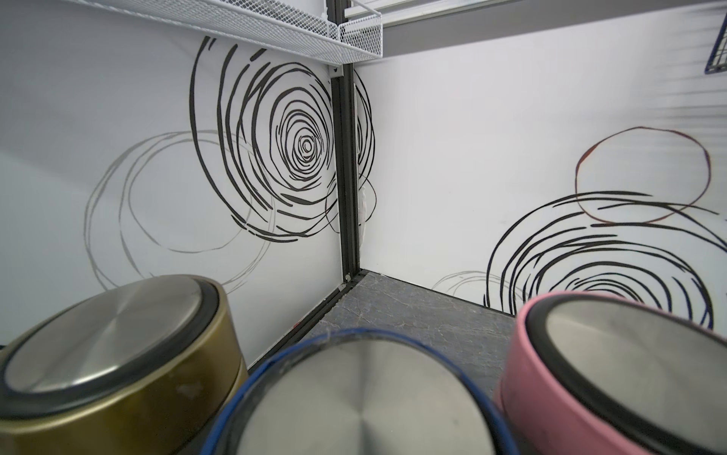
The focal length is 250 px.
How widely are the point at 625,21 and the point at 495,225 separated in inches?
10.30

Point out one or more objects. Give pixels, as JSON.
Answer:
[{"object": "blue thermos", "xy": [356, 393]}]

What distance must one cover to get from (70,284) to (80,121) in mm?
127

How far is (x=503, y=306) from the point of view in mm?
442

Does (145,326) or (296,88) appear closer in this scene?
(145,326)

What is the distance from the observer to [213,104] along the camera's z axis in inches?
11.28

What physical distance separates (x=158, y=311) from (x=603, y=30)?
0.47 m

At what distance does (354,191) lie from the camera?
0.51 m

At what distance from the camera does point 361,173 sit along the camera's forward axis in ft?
1.75

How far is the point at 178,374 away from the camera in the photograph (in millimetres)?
76

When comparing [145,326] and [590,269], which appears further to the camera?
[590,269]

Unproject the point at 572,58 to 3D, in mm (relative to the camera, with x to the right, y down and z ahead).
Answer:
(263, -200, 315)

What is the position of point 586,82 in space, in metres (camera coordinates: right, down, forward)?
(0.281, -0.173, 0.316)

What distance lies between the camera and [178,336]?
0.269ft

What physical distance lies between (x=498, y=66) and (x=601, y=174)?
0.633ft

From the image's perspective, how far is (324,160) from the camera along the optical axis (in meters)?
0.46

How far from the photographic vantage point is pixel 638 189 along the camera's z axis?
322 millimetres

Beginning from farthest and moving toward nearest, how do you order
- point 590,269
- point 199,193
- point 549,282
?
point 549,282
point 590,269
point 199,193
